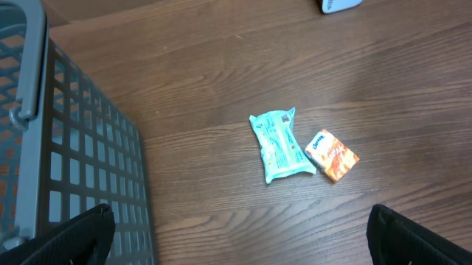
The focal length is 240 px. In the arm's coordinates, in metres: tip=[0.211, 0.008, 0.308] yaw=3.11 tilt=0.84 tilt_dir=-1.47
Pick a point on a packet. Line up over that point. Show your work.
Packet: at (285, 160)
Where the gripper would land: (263, 223)
Gap right in the picture ~ 0.040 m
Gap up in the picture ~ 0.097 m
Picture right, in the arm's axes = (cos(yaw), sin(yaw)) = (cos(3.11), sin(3.11)) = (-1.000, 0.032)
Picture up, in the arm's axes = (-sin(yaw), cos(yaw)) = (-0.032, -1.000)
Move = gap right * picture right + gap up * picture up = 0.040 * (-1.000, 0.032) + 0.097 * (-0.032, -1.000) = (-0.043, -0.096) m
New position = tip + move = (0.211, 0.008) + (-0.043, -0.096) = (0.168, -0.088) m
Length of the move = sqrt((-0.043)**2 + (-0.096)**2) = 0.105 m
Lined up before the move (within 0.02 m)? 0.105 >= 0.02, so no
